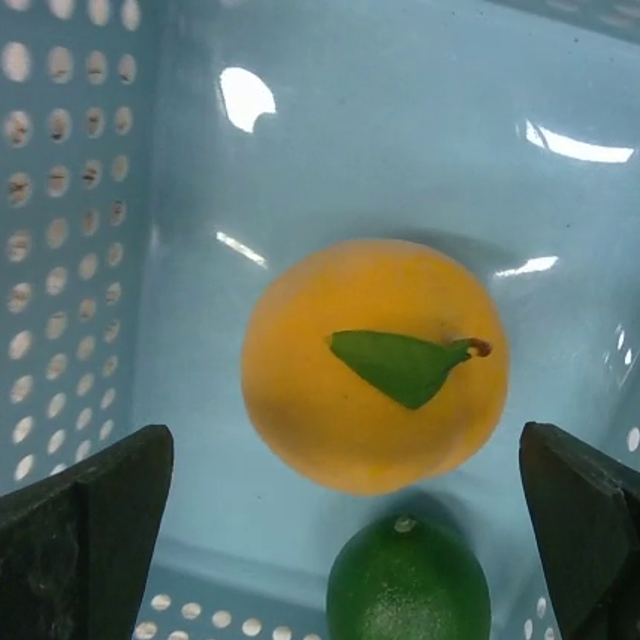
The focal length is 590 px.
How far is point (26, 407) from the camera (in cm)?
18.2
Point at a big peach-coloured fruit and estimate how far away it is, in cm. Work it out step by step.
Pixel: (325, 419)
Edge pixels: (332, 247), (414, 481)
Size in pixels = √((414 − 332)² + (481 − 247)²) = 248 px
Physical size ≈ 6.8 cm
Distance = focal length × physical size ÷ size in pixels = 590 × 6.8 ÷ 248 = 16.2 cm
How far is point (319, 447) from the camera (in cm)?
15.5
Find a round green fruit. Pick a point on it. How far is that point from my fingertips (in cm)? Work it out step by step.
Where the fingertips would meet: pixel (345, 434), depth ≈ 14.9 cm
Round green fruit: pixel (407, 594), depth ≈ 21.8 cm
Ahead = object depth − fingertip depth = 21.8 − 14.9 = 6.9 cm
Right of the fingertips ≈ 2.0 cm
Down from the fingertips ≈ 6.8 cm
Straight-line distance = √(ahead² + right² + down²) = √(6.9² + 2.0² + 6.8²) = 9.9 cm
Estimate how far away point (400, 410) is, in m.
0.149
